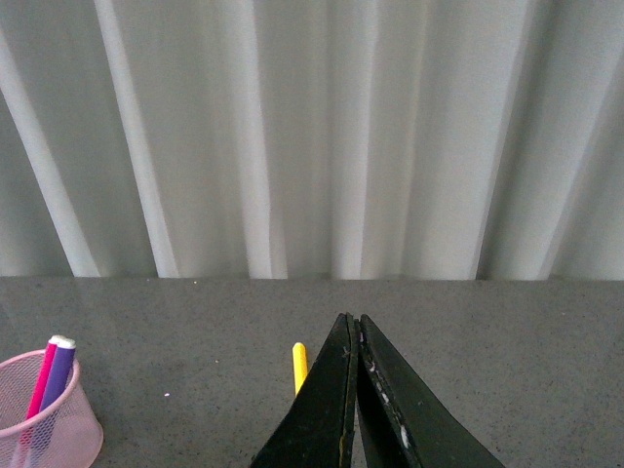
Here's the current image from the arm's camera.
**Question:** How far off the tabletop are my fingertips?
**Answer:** 11.5 inches

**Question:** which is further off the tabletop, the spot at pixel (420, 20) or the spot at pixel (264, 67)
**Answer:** The spot at pixel (420, 20)

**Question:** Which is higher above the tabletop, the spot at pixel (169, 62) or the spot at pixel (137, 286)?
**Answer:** The spot at pixel (169, 62)

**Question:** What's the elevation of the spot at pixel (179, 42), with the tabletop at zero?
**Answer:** 13.9 inches

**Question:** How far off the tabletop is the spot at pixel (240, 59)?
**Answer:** 13.1 inches

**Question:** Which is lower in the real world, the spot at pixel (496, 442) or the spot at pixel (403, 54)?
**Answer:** The spot at pixel (496, 442)

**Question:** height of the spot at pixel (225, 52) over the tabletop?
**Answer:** 13.4 inches

